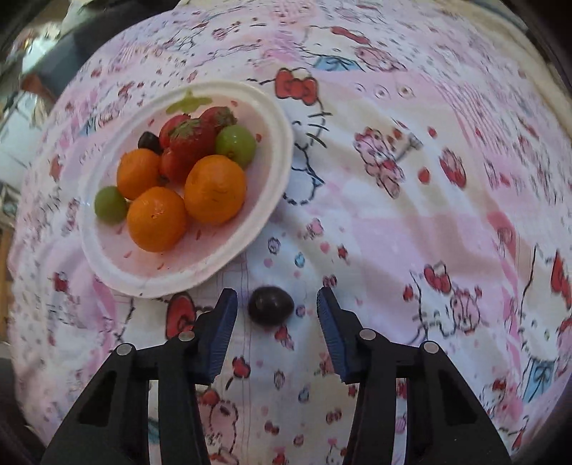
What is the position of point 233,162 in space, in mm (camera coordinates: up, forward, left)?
(46, 127, 27)

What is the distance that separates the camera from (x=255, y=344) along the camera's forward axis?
0.116 m

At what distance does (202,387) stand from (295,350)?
0.204 ft

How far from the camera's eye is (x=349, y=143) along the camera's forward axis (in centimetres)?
13.7

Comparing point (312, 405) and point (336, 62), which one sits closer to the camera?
point (312, 405)

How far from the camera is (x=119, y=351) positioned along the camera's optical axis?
6.0cm

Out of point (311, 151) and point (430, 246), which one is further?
point (311, 151)

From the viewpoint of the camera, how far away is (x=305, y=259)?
0.127 metres

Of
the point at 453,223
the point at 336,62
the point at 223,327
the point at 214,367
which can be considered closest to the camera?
the point at 214,367

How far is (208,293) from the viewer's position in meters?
0.131

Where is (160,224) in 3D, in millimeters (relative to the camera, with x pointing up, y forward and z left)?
(8, 121, 71)

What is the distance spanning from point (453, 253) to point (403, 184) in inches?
2.25

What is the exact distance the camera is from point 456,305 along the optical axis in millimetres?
99

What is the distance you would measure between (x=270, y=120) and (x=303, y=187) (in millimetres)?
59

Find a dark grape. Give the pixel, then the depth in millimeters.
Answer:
(271,307), 114 millimeters

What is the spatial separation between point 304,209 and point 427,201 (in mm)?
82

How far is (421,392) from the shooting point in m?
0.044

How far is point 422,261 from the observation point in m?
0.115
